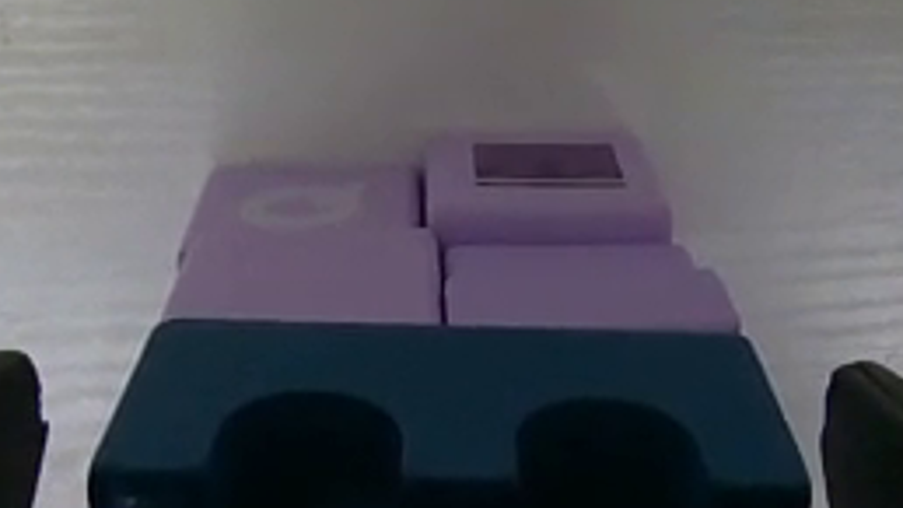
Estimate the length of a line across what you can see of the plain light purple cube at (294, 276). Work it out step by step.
Physical size: about 2.8 cm
Opposite edges: (180, 276), (439, 276)
Size in the image = 439 - 180 = 259 px
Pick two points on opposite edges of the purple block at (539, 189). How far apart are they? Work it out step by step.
Physical size: about 2.9 cm
Opposite edges: (428, 189), (659, 189)
Size in the image = 659 - 428 = 231 px
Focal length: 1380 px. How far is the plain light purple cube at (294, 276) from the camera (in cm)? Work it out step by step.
Depth = focal length * physical size / size in the image = 1380 * 2.8 / 259 = 14.9 cm
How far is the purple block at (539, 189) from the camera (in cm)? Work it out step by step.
Depth = focal length * physical size / size in the image = 1380 * 2.9 / 231 = 17.3 cm
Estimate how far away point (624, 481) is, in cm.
12.2
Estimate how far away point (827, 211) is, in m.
0.200
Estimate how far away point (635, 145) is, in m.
0.193
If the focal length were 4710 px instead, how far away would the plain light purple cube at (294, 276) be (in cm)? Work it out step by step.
Depth = focal length * physical size / size in the image = 4710 * 2.8 / 259 = 50.9 cm
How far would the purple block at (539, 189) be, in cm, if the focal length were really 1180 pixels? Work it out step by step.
Depth = focal length * physical size / size in the image = 1180 * 2.9 / 231 = 14.8 cm
